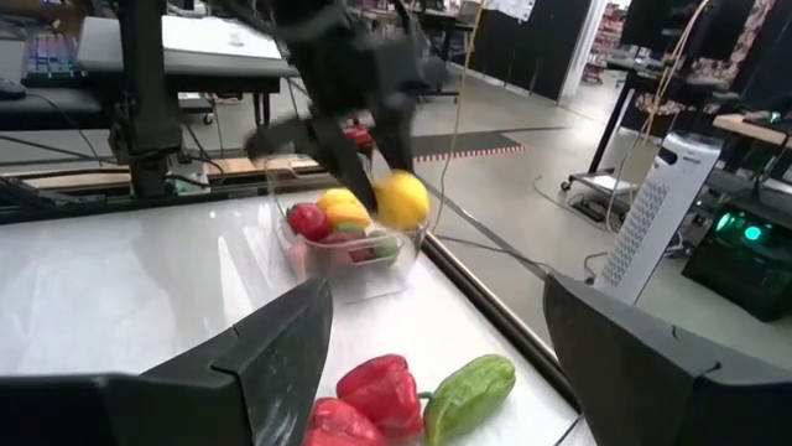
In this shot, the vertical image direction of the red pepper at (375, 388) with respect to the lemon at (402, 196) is down.
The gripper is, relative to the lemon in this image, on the right.
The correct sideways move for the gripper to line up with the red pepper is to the left.
